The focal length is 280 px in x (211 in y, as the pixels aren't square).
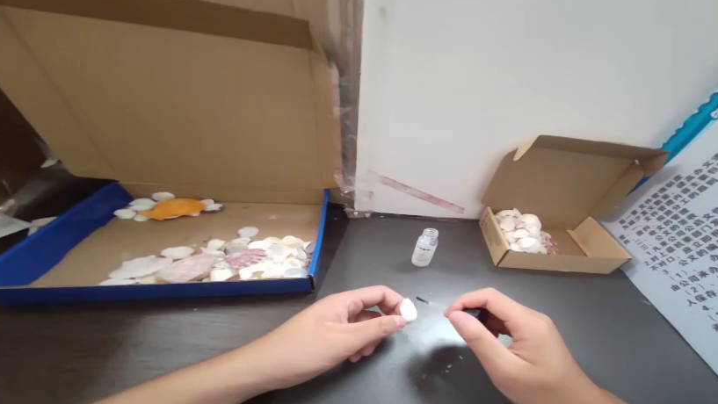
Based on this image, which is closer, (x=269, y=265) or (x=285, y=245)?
(x=269, y=265)

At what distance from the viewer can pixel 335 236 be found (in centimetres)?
38.5

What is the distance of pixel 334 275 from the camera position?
1.047 feet

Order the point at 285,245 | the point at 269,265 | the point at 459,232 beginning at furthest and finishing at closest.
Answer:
the point at 459,232
the point at 285,245
the point at 269,265

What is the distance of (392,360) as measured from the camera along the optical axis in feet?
0.705

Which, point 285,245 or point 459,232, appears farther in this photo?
point 459,232

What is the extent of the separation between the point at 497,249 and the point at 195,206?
41.0cm

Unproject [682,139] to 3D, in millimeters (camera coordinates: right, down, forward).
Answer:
(411, -112, 302)

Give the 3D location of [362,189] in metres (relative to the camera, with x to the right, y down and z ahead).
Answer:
(0.007, -0.023, 0.398)

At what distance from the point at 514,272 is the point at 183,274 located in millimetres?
367

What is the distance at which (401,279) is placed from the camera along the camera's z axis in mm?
310

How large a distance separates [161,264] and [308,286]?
0.158m

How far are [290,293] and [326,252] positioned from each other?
8.1 centimetres

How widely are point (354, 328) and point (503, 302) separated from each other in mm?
107

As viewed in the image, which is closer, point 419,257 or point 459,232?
point 419,257

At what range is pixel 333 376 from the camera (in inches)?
8.23

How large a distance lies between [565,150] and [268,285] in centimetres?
38.5

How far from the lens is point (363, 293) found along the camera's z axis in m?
0.214

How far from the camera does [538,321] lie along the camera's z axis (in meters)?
0.152

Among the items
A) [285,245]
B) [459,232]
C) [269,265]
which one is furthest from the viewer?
[459,232]

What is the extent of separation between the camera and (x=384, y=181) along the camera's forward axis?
0.392 m

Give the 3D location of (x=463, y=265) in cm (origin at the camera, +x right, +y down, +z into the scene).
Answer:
(13.3, 10.6, 32.7)

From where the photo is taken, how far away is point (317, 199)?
17.23 inches
